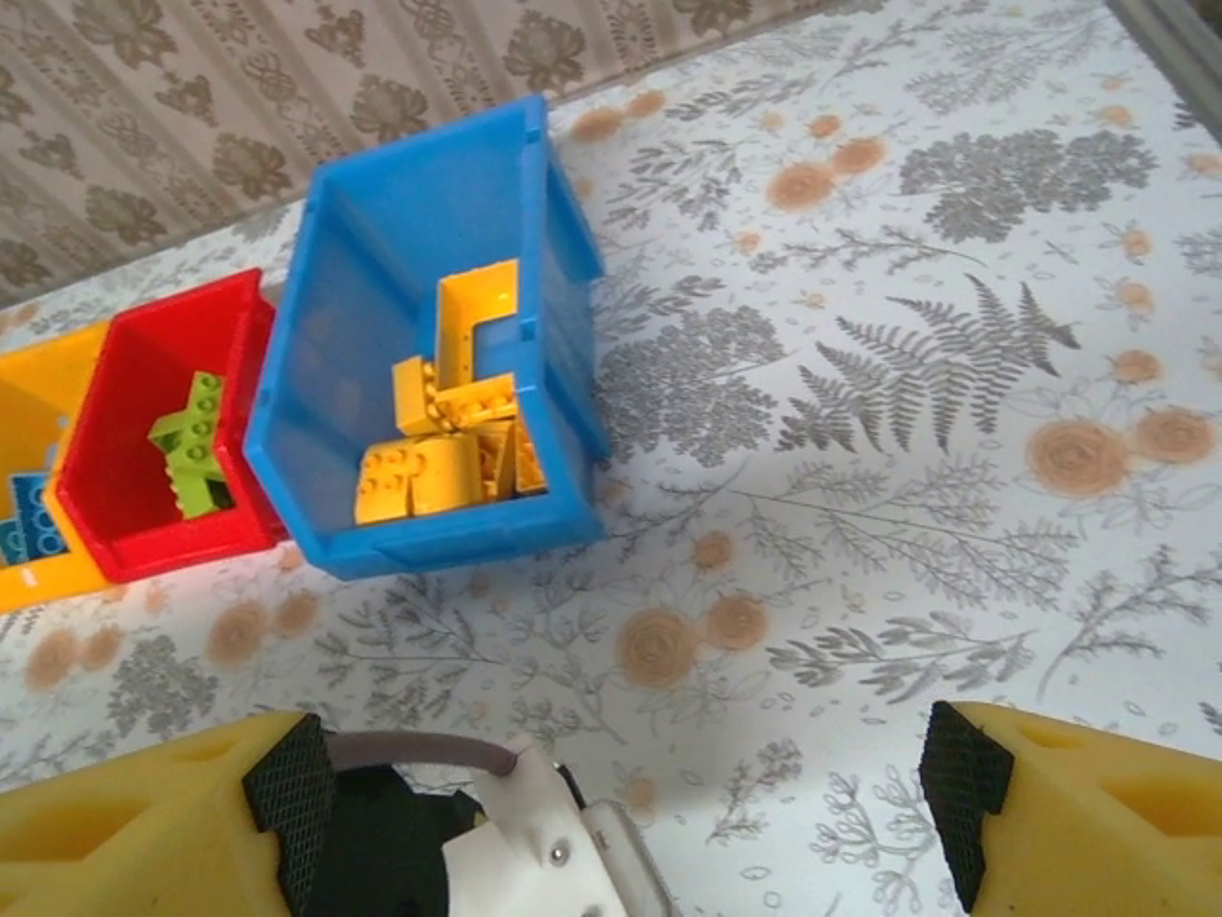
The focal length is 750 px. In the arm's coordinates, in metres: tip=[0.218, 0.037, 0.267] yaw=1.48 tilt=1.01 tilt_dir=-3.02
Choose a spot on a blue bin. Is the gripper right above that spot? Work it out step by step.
Blue bin: at (411, 213)
Where the gripper would land: (820, 850)
Gap right in the image ≈ -0.191 m
Gap up in the image ≈ 0.358 m
Image right, in the arm's axes = (cos(yaw), sin(yaw)) = (cos(1.48), sin(1.48)) = (0.091, 0.996)
Image up, in the arm's axes = (-sin(yaw), cos(yaw)) = (-0.996, 0.091)
Move = gap right * image right + gap up * image up = -0.191 * (0.091, 0.996) + 0.358 * (-0.996, 0.091) = (-0.374, -0.158) m
Goal = tip + move = (0.218, 0.037) + (-0.374, -0.158) = (-0.156, -0.121) m
Length of the move = sqrt((-0.374)^2 + (-0.158)^2) = 0.406 m
Lined up (within 0.02 m)? 0.406 >= 0.02, so no
